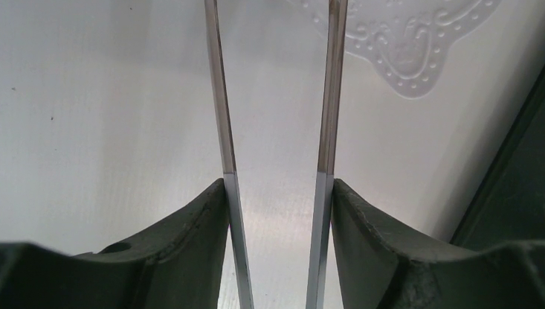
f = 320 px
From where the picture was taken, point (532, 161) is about 9 inches away.
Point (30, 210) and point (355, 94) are 9 inches apart.
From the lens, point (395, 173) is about 9 inches away.
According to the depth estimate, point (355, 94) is 8 inches from the camera.
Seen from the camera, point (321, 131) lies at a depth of 8 inches.
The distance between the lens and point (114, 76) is 8 inches.
